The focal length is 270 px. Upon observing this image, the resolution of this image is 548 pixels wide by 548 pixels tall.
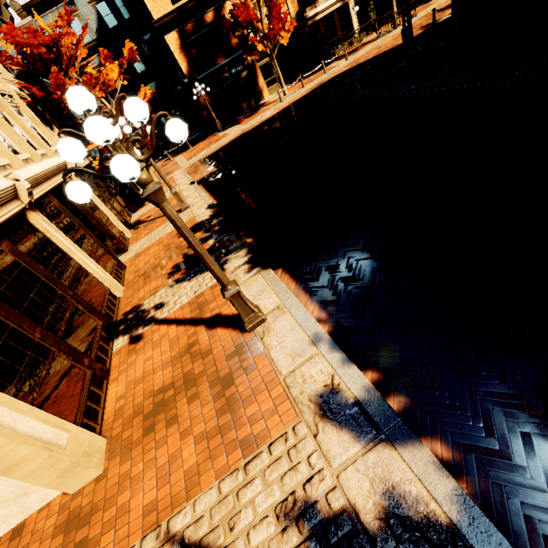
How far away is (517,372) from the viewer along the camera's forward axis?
2734 millimetres

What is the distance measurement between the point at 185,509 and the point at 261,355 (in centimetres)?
194

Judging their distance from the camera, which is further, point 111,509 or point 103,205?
point 103,205

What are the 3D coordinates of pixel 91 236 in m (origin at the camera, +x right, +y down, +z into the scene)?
(-5.72, -1.17, 8.57)

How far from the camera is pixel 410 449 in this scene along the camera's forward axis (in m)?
2.55

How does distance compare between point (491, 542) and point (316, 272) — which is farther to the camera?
point (316, 272)

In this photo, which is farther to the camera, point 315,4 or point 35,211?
point 315,4

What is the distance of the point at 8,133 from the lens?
316 inches

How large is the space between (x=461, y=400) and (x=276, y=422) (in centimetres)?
201

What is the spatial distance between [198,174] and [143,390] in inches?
538

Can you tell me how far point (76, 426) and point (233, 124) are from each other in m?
23.9

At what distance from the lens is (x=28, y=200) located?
6.25m

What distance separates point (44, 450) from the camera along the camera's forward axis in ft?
11.1

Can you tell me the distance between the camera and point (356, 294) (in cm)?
434

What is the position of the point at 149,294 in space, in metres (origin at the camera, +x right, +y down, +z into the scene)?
(-3.33, 0.54, 7.32)

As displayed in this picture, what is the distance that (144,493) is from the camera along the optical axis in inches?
135

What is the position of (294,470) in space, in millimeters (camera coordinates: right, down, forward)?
(210, 2049, 2857)

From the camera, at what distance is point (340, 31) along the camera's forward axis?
25.0 meters

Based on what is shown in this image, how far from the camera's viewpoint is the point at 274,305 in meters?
4.80

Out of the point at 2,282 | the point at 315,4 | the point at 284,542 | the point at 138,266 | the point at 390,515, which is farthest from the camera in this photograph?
the point at 315,4

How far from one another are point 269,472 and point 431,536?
1.52 metres

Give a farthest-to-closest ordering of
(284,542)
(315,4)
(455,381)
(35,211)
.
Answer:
(315,4), (35,211), (455,381), (284,542)

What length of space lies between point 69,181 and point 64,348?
134 inches
